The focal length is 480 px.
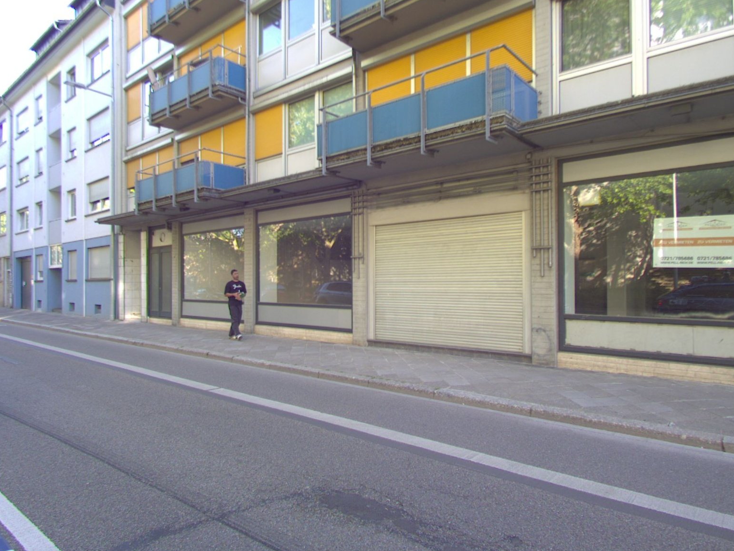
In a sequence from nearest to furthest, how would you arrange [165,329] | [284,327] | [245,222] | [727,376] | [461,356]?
[727,376]
[461,356]
[284,327]
[245,222]
[165,329]

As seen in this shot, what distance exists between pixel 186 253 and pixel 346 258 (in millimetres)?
8219

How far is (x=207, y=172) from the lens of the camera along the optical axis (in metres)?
12.2

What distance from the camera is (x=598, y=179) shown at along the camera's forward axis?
7.65m

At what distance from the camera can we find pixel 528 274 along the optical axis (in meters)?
8.31

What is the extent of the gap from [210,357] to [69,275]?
16.2 meters

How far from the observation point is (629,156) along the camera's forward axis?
7.36 metres

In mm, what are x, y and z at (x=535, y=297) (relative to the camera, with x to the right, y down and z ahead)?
(2830, 366, 8186)

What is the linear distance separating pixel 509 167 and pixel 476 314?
8.60ft

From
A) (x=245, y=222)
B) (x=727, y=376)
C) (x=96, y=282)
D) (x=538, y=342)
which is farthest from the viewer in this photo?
(x=96, y=282)

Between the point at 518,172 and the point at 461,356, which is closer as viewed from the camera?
the point at 518,172

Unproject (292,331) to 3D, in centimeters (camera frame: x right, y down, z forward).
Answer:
(-189, 137, 1200)

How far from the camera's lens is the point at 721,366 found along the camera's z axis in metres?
6.67

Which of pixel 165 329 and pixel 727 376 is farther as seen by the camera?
pixel 165 329

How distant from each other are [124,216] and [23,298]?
1721 centimetres

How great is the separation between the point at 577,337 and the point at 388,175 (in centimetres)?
469

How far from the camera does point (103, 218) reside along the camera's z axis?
62.7 ft

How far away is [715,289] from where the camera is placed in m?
18.1

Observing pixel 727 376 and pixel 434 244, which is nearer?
pixel 727 376

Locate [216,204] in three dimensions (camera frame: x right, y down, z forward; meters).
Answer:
(-4.24, -1.94, 13.16)

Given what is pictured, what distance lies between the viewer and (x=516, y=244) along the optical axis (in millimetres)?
8461

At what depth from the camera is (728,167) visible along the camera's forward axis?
269 inches

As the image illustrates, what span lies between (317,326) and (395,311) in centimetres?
237
